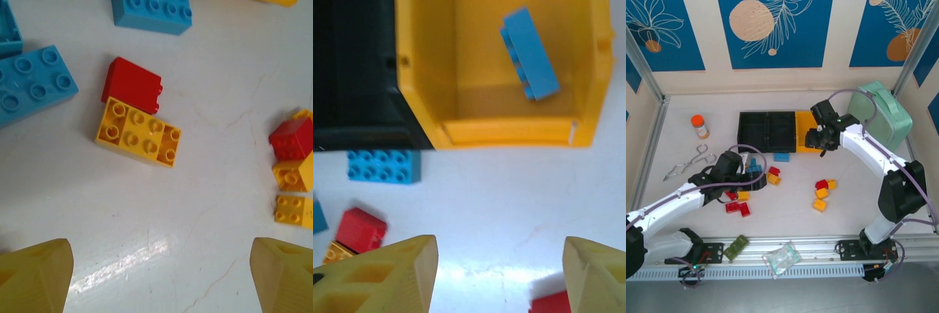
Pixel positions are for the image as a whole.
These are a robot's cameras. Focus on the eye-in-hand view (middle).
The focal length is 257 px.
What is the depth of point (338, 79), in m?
0.24
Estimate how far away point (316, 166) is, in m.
0.26
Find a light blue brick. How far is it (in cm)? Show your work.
Position in the image: (530, 53)
Edge pixels: (511, 13), (546, 96)
Size in pixels = √((546 - 511)² + (96 - 13)²) = 90 px
Actual size ≈ 6.5 cm
Depth = focal length · actual size / size in pixels = 257 · 6.5 / 90 = 18.6 cm
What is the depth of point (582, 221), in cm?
21.9
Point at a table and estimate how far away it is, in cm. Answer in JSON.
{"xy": [505, 189], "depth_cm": 22.9}
